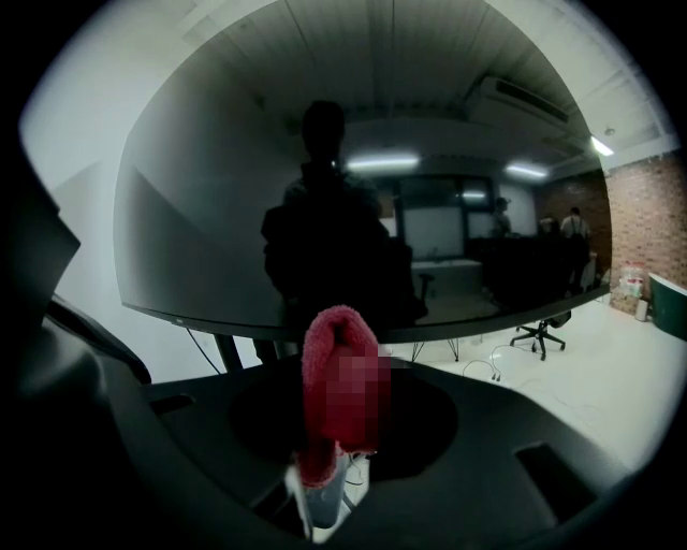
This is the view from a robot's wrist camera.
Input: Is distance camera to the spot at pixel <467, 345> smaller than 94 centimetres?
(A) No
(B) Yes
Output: (A) No
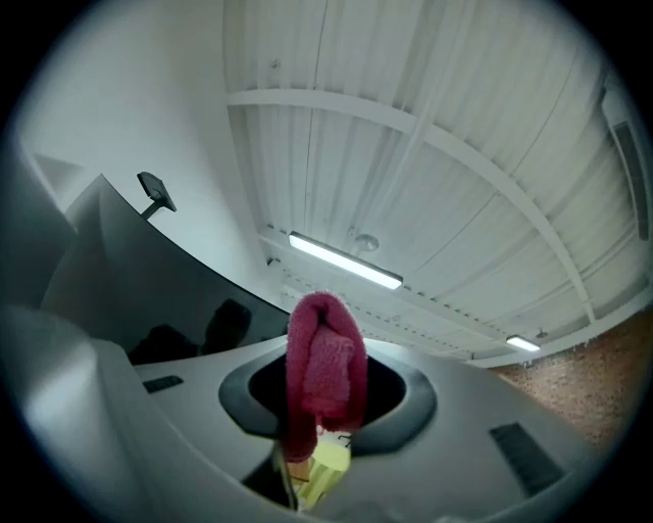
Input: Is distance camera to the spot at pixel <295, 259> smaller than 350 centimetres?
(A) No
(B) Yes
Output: (B) Yes
